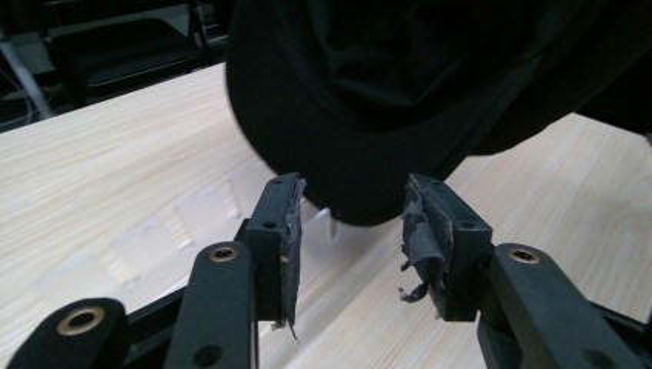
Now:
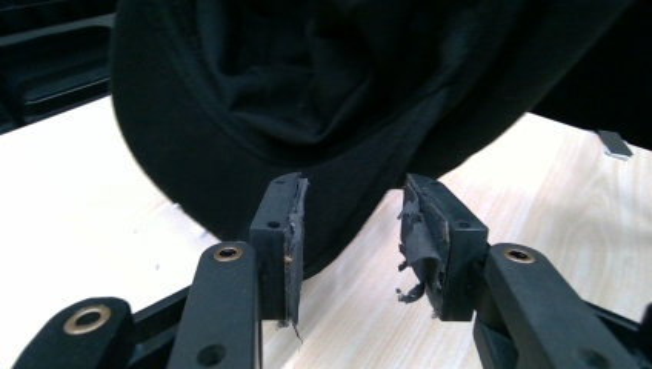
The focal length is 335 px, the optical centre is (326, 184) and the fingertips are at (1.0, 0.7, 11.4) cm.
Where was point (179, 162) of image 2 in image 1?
[272, 122]
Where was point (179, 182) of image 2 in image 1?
[271, 143]
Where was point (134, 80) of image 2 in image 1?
[247, 52]
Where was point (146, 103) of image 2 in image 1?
[253, 70]
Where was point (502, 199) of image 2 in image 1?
[546, 187]
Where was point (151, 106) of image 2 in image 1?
[257, 72]
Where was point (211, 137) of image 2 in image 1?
[304, 106]
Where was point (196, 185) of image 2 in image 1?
[285, 146]
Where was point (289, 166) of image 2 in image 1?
[376, 132]
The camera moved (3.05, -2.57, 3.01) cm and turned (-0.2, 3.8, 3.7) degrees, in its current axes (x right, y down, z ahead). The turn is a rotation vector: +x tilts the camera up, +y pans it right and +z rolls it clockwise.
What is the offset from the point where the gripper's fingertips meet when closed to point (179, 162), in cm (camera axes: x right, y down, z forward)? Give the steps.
Same point in image 1: (272, 122)
Lens distortion: small
Without the rotation = (272, 122) rotated by (0.2, -3.8, -3.7) degrees = (245, 124)
Parallax in x = 245 − 179 = 66 px
Pixels from centre = 245 − 326 = -81 px
Depth = (focal length × move right − pixels from centre × move ahead) ÷ parallax = (335 × 3.05 − (-81) × 3.01) ÷ 66 = (1021.75 − (-243.81)) ÷ 66 = 1265.56 ÷ 66 = 19.2 cm
Right of the camera = (x − centre x) × depth ÷ focal length = (179 − 326) × 19.2 ÷ 335 = -8.4 cm
Down from the camera = (y − centre y) × depth ÷ focal length = (162 − 184) × 19.2 ÷ 335 = -1.3 cm
From the fingertips = (right, down, depth) − fingertips = (-8.4, -1.3, 19.2) − (1.0, 0.7, 11.4) = (-9.4, -2.0, 7.8) cm
Between the fingers? no
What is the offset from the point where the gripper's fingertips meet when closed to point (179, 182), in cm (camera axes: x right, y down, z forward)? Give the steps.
Same point in image 1: (271, 143)
Lens distortion: small
Without the rotation = (271, 143) rotated by (0.2, -3.8, -3.7) degrees = (245, 146)
Parallax in x = 245 − 179 = 66 px
Pixels from centre = 245 − 326 = -81 px
Depth = (focal length × move right − pixels from centre × move ahead) ÷ parallax = (335 × 3.05 − (-81) × 3.01) ÷ 66 = (1021.75 − (-243.81)) ÷ 66 = 1265.56 ÷ 66 = 19.2 cm
Right of the camera = (x − centre x) × depth ÷ focal length = (179 − 326) × 19.2 ÷ 335 = -8.4 cm
Down from the camera = (y − centre y) × depth ÷ focal length = (182 − 184) × 19.2 ÷ 335 = -0.1 cm
From the fingertips = (right, down, depth) − fingertips = (-8.4, -0.1, 19.2) − (1.0, 0.7, 11.4) = (-9.4, -0.8, 7.8) cm
Between the fingers? no
